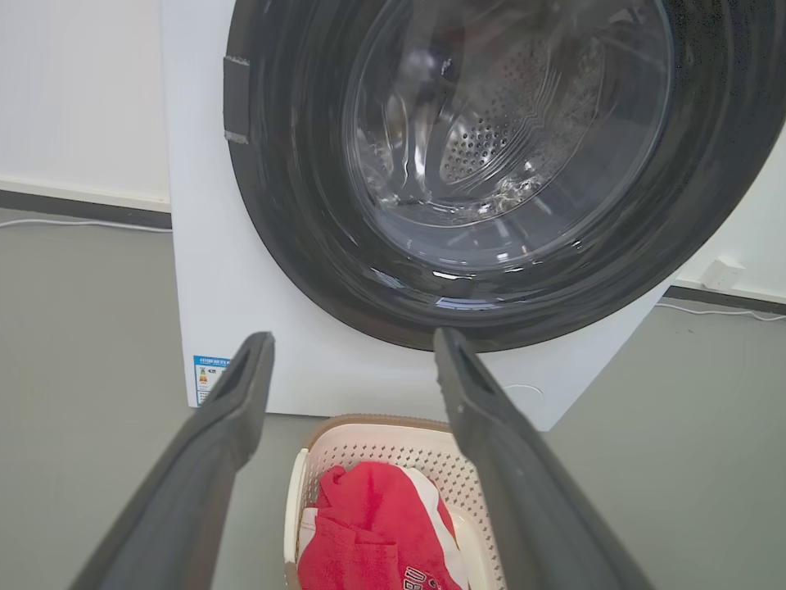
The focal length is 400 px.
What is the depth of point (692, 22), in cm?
29.5
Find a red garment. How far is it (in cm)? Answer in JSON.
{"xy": [381, 546], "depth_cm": 41.7}
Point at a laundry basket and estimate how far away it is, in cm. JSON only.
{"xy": [388, 439], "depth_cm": 50.9}
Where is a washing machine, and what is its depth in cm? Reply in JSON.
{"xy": [464, 165], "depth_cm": 40.6}
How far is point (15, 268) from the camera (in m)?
0.77
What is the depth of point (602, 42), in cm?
32.9
